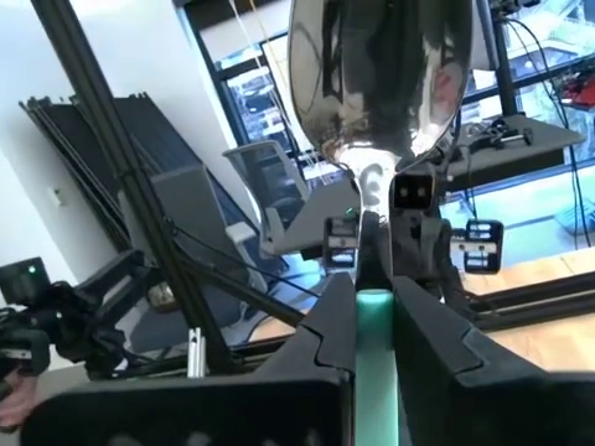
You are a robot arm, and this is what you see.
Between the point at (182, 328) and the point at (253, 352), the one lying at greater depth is the point at (182, 328).
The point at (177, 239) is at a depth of 644 millimetres.
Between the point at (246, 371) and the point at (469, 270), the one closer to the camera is the point at (469, 270).
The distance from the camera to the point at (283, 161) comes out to 2070 millimetres.
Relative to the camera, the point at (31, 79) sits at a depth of 2838 millimetres.
